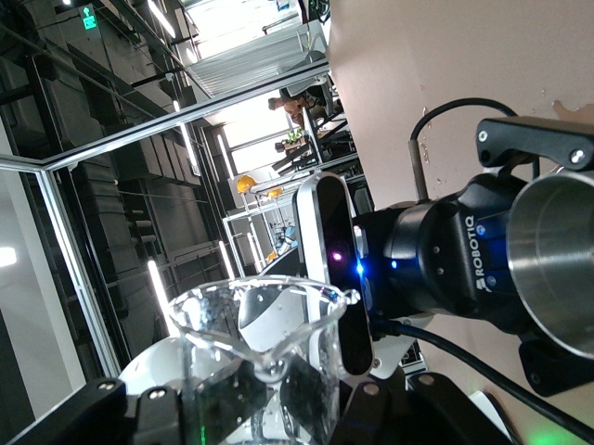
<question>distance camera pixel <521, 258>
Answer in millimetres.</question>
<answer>156 mm</answer>
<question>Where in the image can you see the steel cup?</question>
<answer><560, 263></answer>
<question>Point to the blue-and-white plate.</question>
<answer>No blue-and-white plate in this image</answer>
